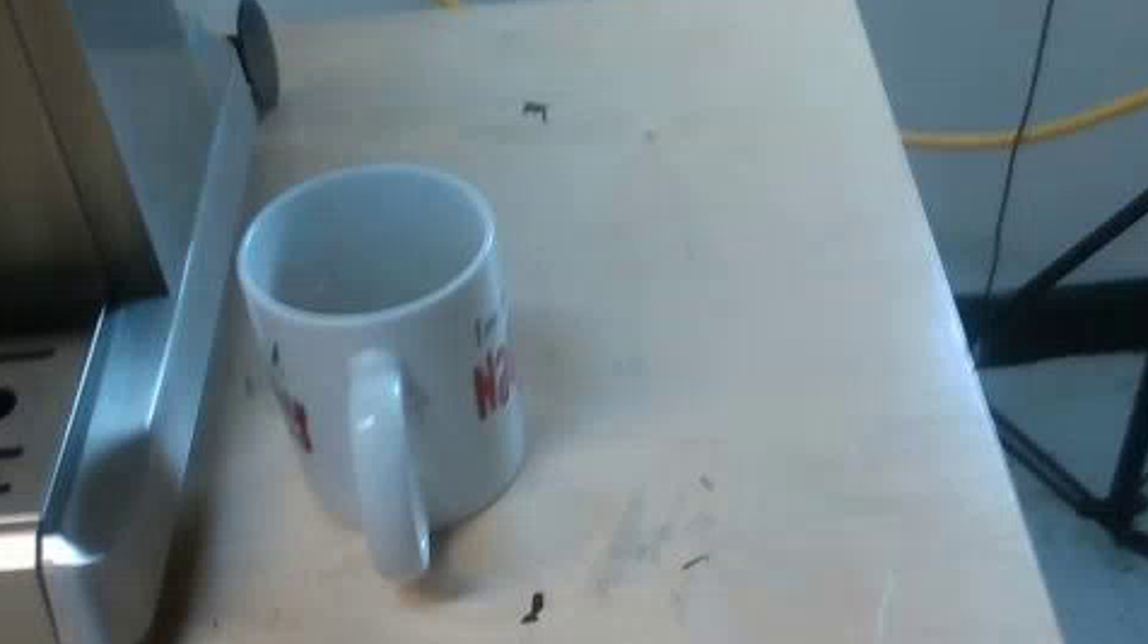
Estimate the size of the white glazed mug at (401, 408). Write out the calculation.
Physical size: about 13.4 cm
Edge pixels: (349, 170), (436, 566)
Size in pixels = sqrt((436 - 349)^2 + (566 - 170)^2) = 405 px
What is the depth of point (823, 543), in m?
0.484
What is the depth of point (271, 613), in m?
0.485
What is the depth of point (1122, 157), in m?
1.370
